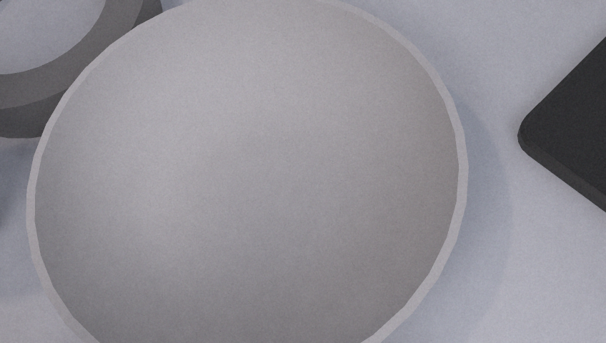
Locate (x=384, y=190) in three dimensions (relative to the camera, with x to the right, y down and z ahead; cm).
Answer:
(3.0, 0.7, 22.9)

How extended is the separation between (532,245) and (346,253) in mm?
67

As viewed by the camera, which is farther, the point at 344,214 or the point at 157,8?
the point at 157,8

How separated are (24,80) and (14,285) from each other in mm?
82

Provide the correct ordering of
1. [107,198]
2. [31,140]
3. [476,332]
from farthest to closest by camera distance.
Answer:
1. [31,140]
2. [107,198]
3. [476,332]

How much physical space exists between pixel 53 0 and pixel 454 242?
0.748 feet

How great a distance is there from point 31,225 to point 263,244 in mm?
80

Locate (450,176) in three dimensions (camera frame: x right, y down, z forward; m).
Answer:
(0.048, 0.002, 0.201)

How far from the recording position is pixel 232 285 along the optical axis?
0.738 ft

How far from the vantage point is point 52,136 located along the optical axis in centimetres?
21.9

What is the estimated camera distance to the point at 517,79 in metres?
0.254

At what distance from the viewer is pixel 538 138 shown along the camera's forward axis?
0.233 meters

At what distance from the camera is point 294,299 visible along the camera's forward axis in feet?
0.721

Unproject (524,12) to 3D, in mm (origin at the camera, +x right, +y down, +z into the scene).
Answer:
(96, -69, 268)

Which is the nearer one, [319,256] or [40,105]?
[319,256]

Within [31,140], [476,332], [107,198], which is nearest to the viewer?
[476,332]

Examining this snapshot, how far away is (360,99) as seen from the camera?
24.0 centimetres

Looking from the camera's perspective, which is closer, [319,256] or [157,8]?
[319,256]

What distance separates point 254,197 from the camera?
0.786 feet

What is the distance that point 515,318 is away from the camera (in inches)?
8.39

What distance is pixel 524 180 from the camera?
0.235 m

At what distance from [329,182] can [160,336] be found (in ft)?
0.273

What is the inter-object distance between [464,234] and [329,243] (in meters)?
0.049
